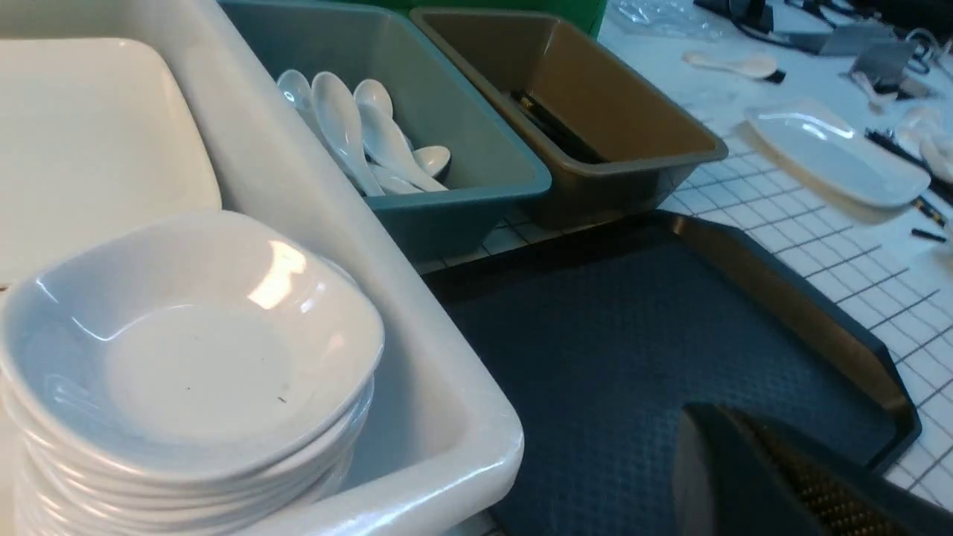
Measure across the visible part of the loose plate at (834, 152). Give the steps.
Real size ~ 23.7 cm
Opposite edges: (759, 105), (910, 201)
Size in the image = sqrt((910 - 759)**2 + (201 - 105)**2) = 179 px
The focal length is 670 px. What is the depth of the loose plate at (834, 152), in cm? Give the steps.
Distance from the camera = focal length * real size / size in the image = 670 * 23.7 / 179 = 88.7 cm
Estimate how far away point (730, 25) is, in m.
1.290
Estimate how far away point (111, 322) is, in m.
0.274
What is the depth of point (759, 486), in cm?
8.8
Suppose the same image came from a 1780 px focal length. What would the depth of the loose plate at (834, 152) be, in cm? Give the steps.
Distance from the camera = focal length * real size / size in the image = 1780 * 23.7 / 179 = 235.7 cm
